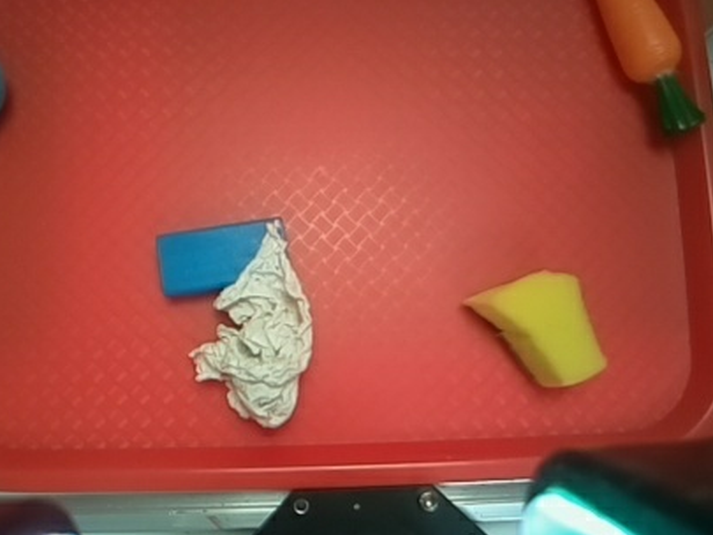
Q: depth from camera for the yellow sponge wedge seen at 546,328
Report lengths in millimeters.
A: About 273 mm.
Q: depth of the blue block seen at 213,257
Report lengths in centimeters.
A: About 27.0 cm.
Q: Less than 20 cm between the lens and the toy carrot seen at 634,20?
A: No.
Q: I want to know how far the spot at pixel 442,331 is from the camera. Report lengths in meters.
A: About 0.284 m.
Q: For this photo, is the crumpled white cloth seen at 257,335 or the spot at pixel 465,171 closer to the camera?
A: The crumpled white cloth seen at 257,335.
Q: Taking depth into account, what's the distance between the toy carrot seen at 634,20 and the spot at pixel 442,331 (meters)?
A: About 0.185 m.
